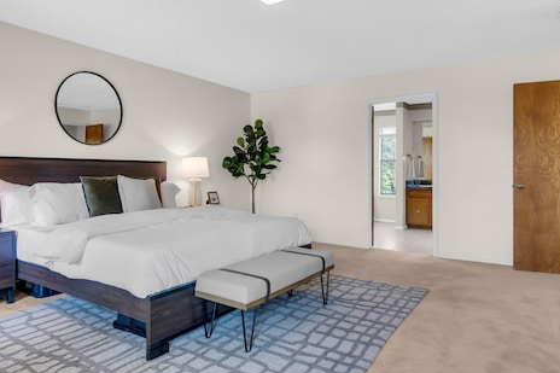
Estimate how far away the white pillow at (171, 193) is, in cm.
473.4
